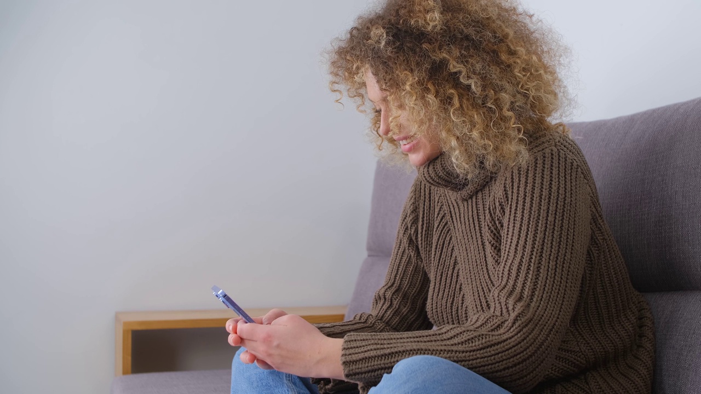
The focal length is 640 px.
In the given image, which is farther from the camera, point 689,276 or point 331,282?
point 331,282

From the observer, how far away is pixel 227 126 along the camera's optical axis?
218 centimetres

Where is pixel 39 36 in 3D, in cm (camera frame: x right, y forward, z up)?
(-95, 193, 49)

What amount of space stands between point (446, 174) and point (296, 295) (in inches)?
54.2

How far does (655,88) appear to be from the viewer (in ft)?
4.44

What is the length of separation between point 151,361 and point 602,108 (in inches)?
62.8

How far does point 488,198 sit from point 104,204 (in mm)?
1429

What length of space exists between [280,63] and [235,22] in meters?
0.21

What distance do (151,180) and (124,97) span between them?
0.28 meters

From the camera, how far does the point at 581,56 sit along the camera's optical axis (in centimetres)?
160

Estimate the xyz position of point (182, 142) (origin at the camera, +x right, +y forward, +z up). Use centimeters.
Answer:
(-56, 212, 18)

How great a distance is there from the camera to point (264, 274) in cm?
226

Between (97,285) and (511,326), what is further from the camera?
(97,285)

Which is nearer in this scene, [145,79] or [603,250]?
[603,250]

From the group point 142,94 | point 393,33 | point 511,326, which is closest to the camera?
point 511,326

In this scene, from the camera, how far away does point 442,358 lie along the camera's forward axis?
742mm

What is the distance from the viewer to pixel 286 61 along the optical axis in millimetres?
2266

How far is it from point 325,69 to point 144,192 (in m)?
0.76

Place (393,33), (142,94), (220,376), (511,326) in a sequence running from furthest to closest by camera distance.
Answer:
1. (142,94)
2. (220,376)
3. (393,33)
4. (511,326)

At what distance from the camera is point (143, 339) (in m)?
2.11

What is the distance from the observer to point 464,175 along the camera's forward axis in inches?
39.7

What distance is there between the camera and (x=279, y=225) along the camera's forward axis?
2275 mm

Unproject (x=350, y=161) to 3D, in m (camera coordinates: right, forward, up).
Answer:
(0.00, 2.39, 0.13)
